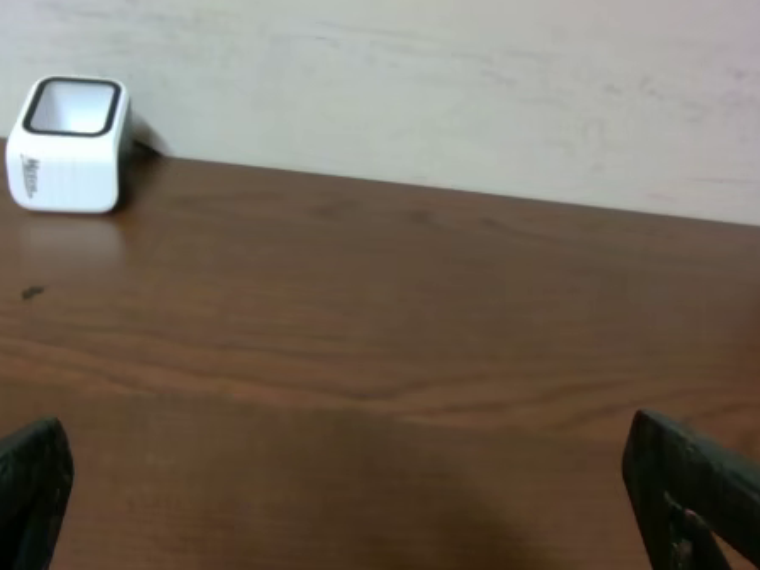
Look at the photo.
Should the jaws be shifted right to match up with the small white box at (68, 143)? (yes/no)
no
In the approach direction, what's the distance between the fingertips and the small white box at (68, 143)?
about 376 millimetres
